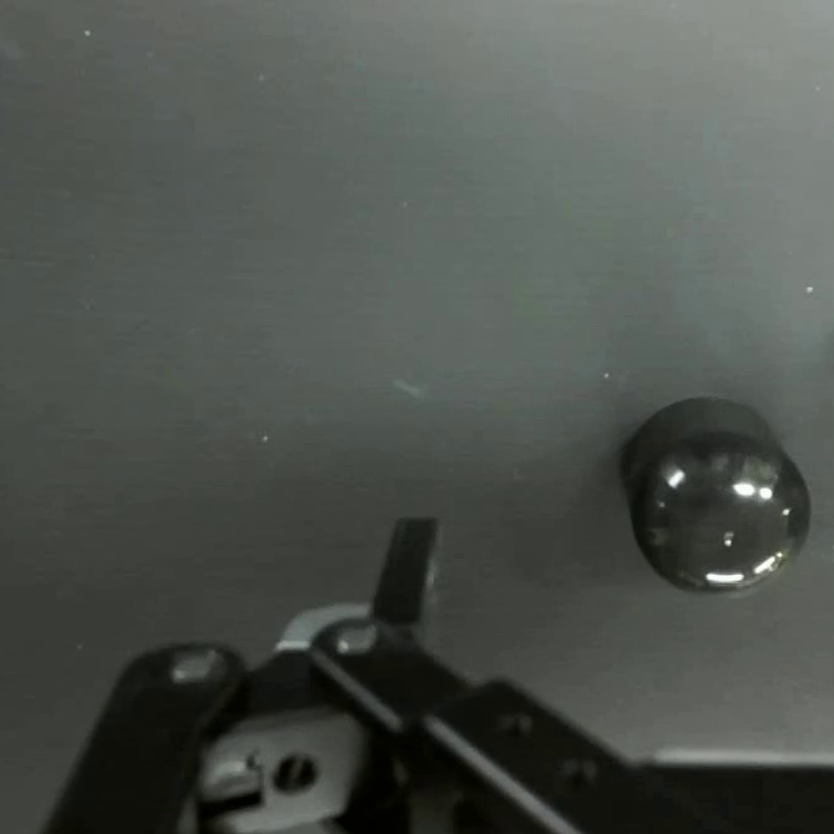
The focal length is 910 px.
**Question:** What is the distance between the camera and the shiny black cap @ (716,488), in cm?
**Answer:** approximately 25.6 cm

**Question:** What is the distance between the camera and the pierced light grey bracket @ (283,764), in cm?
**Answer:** approximately 11.2 cm

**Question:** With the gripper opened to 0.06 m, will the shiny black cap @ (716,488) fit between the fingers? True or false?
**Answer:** true

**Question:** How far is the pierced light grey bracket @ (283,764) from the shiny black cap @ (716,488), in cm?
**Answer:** approximately 16.9 cm

